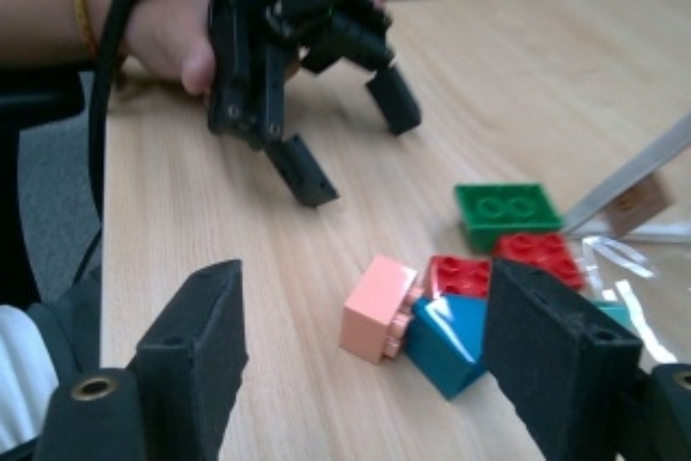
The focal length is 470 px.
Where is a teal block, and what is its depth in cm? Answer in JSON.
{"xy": [442, 338], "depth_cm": 17.7}
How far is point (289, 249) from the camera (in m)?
0.24
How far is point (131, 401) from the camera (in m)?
0.06
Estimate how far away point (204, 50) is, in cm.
23.1
